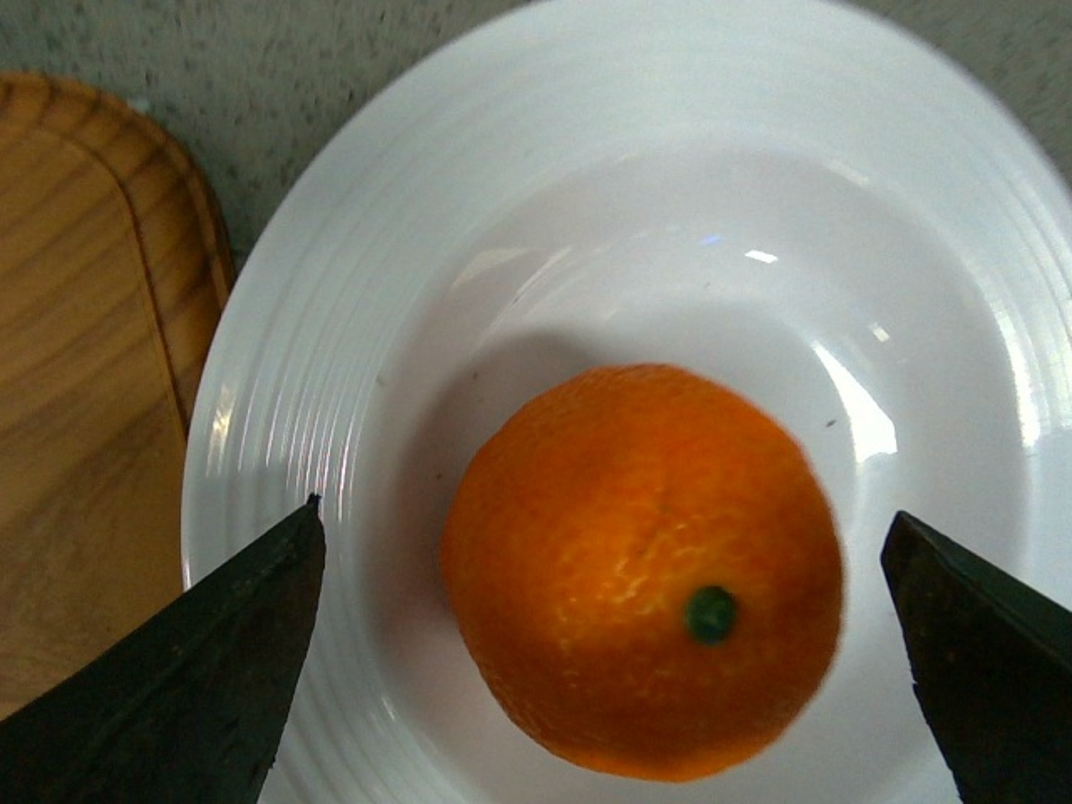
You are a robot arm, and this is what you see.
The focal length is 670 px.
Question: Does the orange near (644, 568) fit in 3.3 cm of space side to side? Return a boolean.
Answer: false

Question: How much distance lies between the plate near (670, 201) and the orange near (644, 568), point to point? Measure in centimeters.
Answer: 9.0

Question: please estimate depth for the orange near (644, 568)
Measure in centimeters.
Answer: 9.2

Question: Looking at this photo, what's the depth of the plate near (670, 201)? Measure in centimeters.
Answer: 14.9

